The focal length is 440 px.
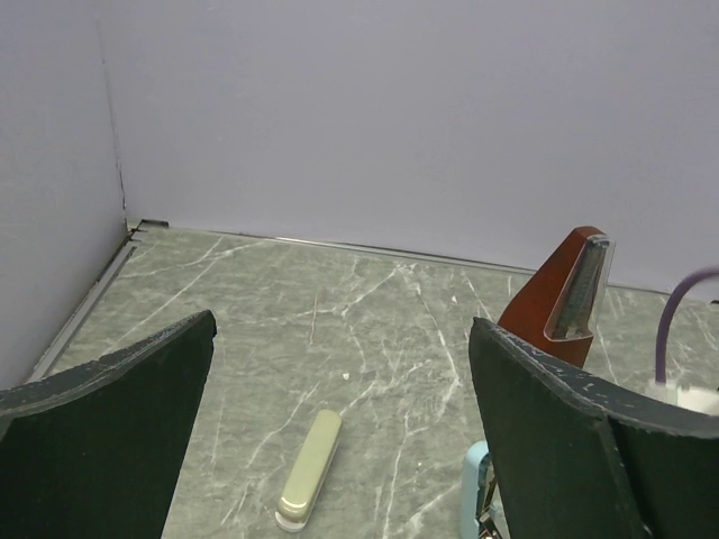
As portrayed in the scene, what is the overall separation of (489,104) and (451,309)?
313 mm

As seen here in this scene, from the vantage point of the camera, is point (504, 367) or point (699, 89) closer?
point (504, 367)

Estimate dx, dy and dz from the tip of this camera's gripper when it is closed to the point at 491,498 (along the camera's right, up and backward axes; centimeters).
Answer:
(12.2, -17.8, -22.9)

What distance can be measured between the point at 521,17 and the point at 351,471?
0.61 m

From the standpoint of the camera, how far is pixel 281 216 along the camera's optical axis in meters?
0.75

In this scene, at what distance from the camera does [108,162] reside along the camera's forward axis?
0.65m

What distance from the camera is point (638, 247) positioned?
0.81m

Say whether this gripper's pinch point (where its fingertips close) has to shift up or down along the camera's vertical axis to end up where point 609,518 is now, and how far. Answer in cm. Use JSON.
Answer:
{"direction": "down", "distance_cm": 2.1}

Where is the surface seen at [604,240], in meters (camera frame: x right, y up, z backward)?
(0.296, 0.038, -0.523)

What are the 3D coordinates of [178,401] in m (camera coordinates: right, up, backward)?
(-0.049, -0.035, -0.120)

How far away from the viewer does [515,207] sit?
2.473ft

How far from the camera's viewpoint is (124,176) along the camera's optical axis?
0.70 metres

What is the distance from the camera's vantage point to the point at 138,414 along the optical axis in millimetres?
98

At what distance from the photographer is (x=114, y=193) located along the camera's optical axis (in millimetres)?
678

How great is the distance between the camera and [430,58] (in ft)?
2.02

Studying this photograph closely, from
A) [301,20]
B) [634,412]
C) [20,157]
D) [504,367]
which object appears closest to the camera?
[634,412]

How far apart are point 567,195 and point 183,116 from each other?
2.072 ft

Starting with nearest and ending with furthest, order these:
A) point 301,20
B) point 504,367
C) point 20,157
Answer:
point 504,367 < point 20,157 < point 301,20

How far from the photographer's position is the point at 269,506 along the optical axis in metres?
0.40

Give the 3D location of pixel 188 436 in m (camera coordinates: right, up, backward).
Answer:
(-0.050, -0.048, -0.128)

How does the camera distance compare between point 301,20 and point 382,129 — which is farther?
point 382,129

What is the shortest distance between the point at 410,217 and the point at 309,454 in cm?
46.4

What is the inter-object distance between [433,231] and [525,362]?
0.69m

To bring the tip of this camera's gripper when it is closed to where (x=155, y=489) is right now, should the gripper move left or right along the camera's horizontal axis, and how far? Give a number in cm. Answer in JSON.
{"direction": "left", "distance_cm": 4.4}

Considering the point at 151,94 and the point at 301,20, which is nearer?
the point at 301,20

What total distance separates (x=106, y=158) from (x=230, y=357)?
0.36 metres

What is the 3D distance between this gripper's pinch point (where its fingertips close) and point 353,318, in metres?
0.48
